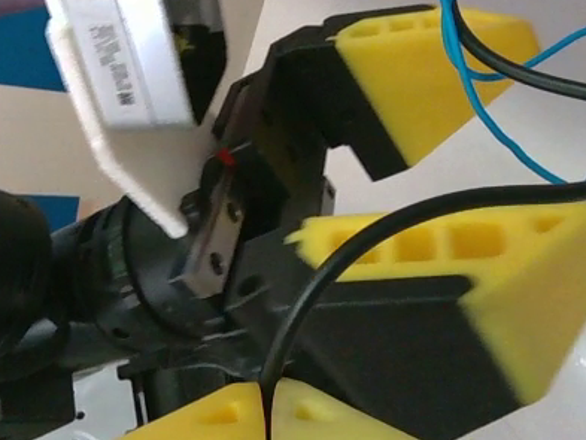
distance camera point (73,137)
It's roughly 0.613 metres from the lens.
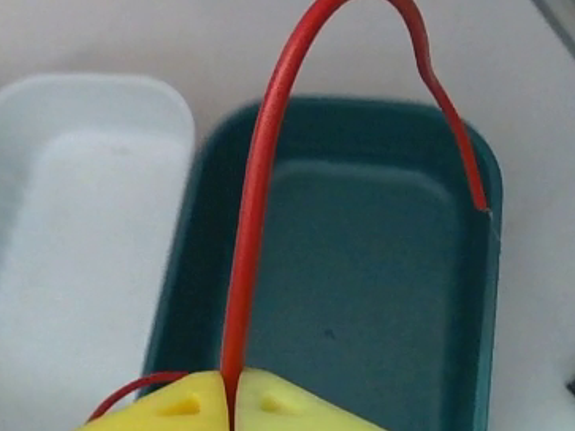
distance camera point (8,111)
It's roughly 0.407 metres from the lens.
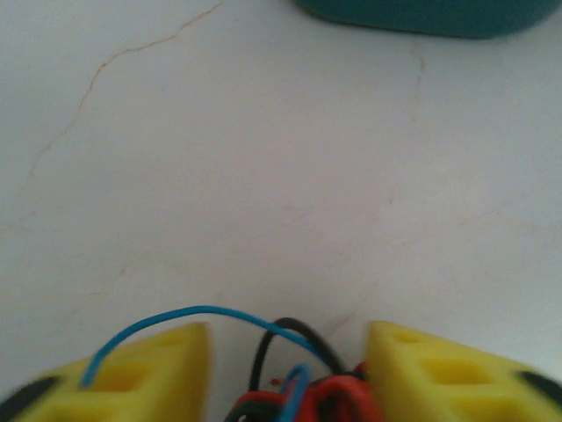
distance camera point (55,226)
It's roughly 0.150 metres from the lens.
